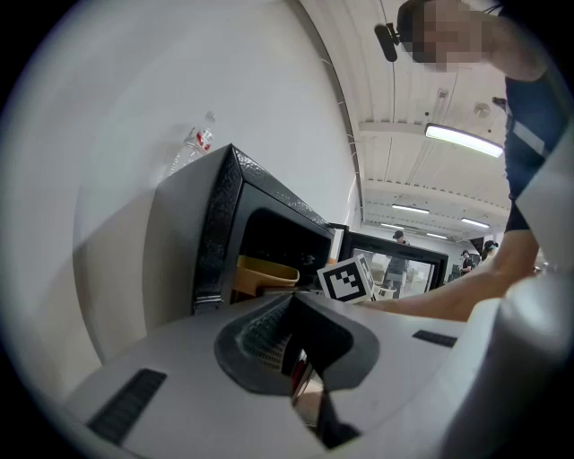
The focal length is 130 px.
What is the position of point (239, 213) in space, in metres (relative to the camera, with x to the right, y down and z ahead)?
(-0.039, -0.011, 0.101)

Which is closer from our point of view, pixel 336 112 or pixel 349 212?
pixel 336 112

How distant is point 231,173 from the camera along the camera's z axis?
3.50 inches

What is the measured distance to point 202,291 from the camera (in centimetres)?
8.3

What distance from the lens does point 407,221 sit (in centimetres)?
444.7

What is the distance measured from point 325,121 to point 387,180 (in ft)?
9.647

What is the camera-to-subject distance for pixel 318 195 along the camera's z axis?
1.206m

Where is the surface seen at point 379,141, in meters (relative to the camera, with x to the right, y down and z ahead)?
(1.602, -1.538, 1.884)

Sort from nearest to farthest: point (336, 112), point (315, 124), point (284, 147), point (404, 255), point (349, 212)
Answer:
point (404, 255)
point (284, 147)
point (315, 124)
point (336, 112)
point (349, 212)

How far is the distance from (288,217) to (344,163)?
2159 mm

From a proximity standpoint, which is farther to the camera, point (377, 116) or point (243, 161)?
point (377, 116)

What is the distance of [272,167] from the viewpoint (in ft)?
2.044

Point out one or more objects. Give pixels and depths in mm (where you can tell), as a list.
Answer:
- fridge (221, 224): 90 mm
- water bottle (194, 144)

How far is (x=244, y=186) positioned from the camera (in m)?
0.100

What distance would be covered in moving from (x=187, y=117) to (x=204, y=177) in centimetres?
37.3

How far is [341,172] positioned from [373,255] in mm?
1744

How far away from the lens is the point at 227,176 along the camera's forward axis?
3.41 inches

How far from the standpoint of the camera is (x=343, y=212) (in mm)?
2253
